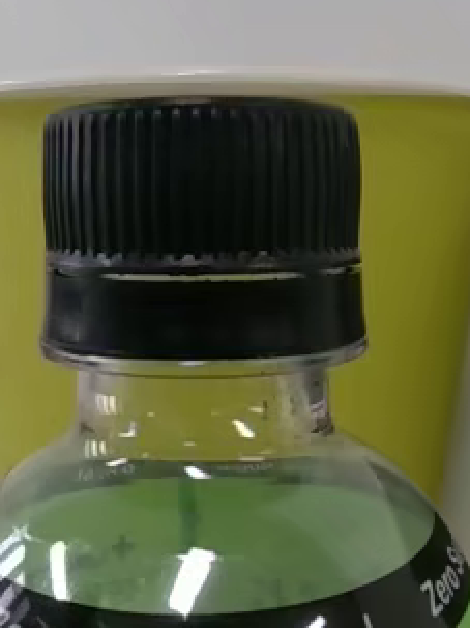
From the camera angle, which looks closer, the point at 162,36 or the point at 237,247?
the point at 237,247

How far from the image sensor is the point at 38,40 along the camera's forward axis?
0.412 meters

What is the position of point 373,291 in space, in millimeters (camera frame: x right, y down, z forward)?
(37, -5, 223)

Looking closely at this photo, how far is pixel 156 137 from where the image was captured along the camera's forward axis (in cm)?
8.5

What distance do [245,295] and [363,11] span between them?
0.990ft

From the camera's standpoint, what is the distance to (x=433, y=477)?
0.275 meters

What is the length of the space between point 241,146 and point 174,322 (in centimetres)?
1.9

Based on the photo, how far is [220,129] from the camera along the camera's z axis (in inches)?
3.35

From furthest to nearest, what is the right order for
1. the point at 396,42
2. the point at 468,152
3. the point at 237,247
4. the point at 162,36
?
the point at 162,36 > the point at 396,42 > the point at 468,152 > the point at 237,247

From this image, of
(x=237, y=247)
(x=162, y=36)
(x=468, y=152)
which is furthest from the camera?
(x=162, y=36)

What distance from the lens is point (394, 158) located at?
0.214 meters

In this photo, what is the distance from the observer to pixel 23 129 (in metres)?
0.213

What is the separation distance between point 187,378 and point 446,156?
15.7 cm

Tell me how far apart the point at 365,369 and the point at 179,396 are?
0.148 m

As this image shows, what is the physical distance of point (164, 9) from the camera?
388 millimetres

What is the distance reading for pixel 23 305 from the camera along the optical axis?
0.751 ft

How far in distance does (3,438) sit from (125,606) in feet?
0.609

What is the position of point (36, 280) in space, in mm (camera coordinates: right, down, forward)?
(-54, -9, 224)

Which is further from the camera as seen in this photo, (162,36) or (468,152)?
(162,36)

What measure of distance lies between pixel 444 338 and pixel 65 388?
115mm

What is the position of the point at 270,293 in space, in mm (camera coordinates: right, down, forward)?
(4, -2, 87)

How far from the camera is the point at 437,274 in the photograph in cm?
23.8
